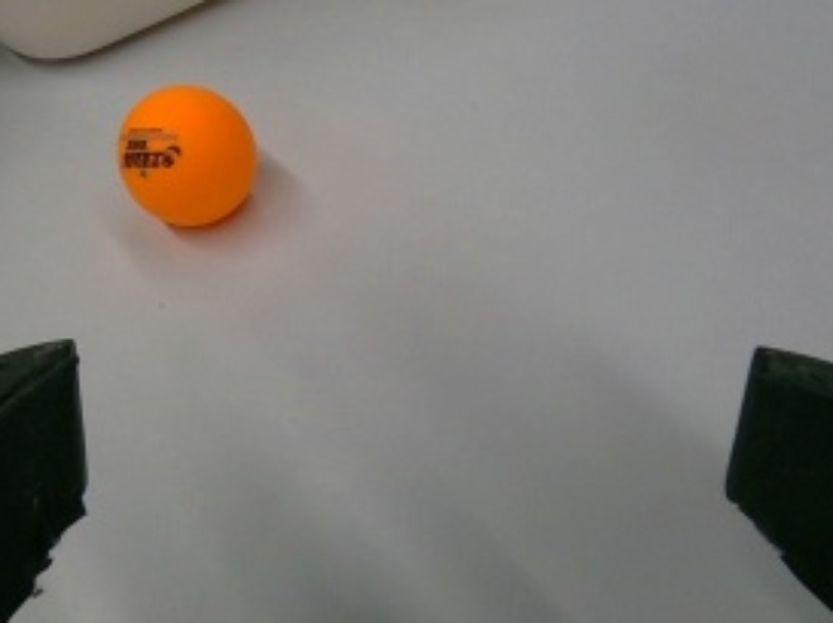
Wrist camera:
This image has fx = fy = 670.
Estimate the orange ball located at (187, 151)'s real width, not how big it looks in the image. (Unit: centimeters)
3.7 centimetres
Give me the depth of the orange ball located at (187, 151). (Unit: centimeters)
17.9 centimetres
